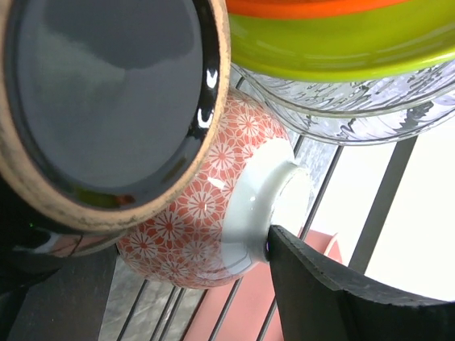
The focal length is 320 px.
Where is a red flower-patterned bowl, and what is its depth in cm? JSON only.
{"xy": [208, 238], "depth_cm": 13.0}
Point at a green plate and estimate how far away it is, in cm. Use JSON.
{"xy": [355, 46], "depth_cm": 10.1}
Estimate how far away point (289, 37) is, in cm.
10.7
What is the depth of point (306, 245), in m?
0.11
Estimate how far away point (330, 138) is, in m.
0.16
